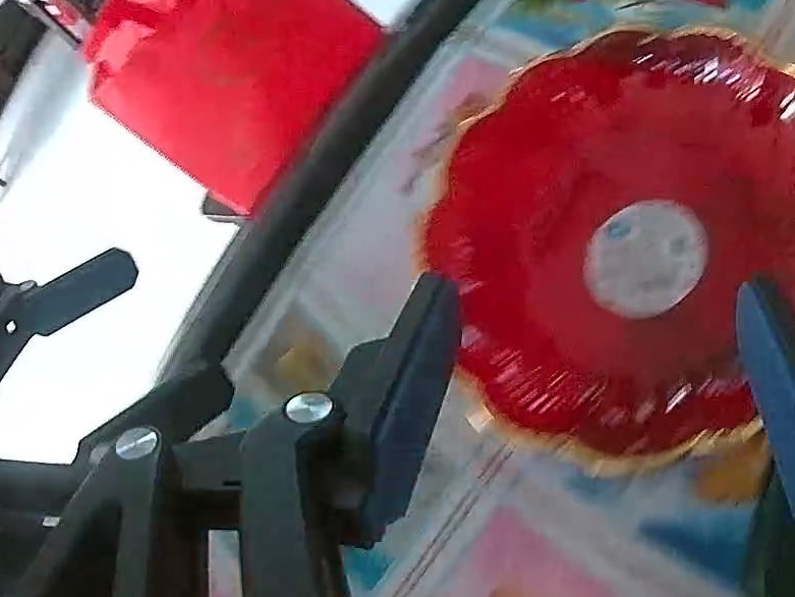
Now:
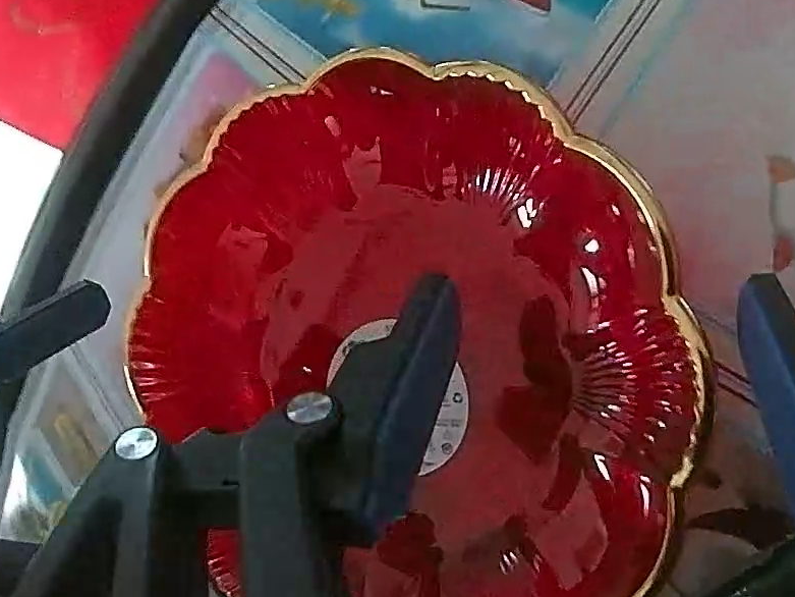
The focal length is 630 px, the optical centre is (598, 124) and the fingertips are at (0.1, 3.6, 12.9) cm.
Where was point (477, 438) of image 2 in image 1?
[714, 267]
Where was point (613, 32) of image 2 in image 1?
[772, 18]
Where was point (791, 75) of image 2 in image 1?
out of view
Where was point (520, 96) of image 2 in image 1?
[730, 42]
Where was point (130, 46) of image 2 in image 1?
[374, 57]
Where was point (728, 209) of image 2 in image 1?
out of view
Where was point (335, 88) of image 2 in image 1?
[599, 52]
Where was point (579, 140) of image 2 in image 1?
[775, 63]
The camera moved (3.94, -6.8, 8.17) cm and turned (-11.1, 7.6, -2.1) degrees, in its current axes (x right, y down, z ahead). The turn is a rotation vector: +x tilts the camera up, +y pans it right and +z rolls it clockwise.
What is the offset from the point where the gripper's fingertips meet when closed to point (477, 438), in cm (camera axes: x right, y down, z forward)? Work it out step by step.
In image 1: (714, 267)
Lens distortion: too large to triangulate
Depth by eye ≈ 14.3 cm
Right of the camera ≈ -3.0 cm
Down from the camera ≈ 7.9 cm
Offset = (right, down, depth) - fingertips = (-3.0, 7.9, 14.3) - (0.1, 3.6, 12.9) = (-3.1, 4.3, 1.4) cm
Would closing now pinch that exact spot? no
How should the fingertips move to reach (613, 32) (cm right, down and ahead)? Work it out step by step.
In image 1: (772, 18)
Lens distortion: small
Without the rotation = (772, 18) rotated by (11.1, -7.6, 2.1) degrees = (697, -103)
Disparity in y = -103 - 32 = -135 px
Pixels from centre = -103 - 124 = -227 px
Depth = (focal length * move down - pixels from centre * move ahead) / disparity = (630 * (-6.8) - (-227) * 8.17) / (-135) = (-4284 - (-1854.59)) / (-135) = -2429.41 / (-135) = 18.0 cm
Right of the camera = (x - centre x) * depth / focal length = (613 - 598) * 18.0 / 630 = 0.4 cm
Down from the camera = (y - centre y) * depth / focal length = (32 - 124) * 18.0 / 630 = -2.6 cm
Offset = (right, down, depth) - fingertips = (0.4, -2.6, 18.0) - (0.1, 3.6, 12.9) = (0.3, -6.2, 5.1) cm
Would closing now pinch that exact spot? no
